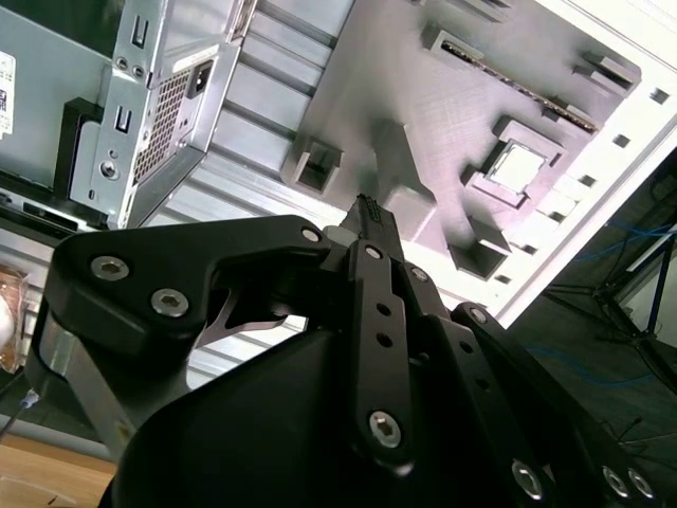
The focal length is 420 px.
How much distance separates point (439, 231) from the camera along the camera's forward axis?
39.4cm

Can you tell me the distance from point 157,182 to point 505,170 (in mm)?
269

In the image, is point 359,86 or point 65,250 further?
point 359,86

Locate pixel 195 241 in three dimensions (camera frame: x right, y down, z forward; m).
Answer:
(-0.032, -0.002, 0.094)

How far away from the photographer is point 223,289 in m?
0.102

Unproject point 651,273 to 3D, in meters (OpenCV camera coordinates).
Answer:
(0.948, 0.069, 1.251)

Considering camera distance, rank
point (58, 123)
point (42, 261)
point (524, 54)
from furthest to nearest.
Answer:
point (42, 261)
point (524, 54)
point (58, 123)

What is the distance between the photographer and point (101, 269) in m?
0.075

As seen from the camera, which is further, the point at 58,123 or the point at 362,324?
the point at 58,123

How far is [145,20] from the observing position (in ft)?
0.521

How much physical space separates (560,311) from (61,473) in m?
1.524

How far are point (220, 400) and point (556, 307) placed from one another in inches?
65.33

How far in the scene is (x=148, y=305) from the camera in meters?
0.073

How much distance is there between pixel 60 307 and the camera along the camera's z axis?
0.073m

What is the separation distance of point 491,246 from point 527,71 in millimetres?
138

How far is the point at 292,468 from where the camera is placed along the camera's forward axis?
0.060 metres

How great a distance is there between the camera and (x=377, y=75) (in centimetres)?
32.3

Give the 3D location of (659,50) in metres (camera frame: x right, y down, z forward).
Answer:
(0.241, -0.150, 0.310)

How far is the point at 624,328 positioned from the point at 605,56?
1131mm

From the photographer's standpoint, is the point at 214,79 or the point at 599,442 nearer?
the point at 599,442

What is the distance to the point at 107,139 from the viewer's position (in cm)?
18.5

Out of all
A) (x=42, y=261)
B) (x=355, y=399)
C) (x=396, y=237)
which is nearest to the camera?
(x=355, y=399)

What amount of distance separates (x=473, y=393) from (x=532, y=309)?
1.598 meters
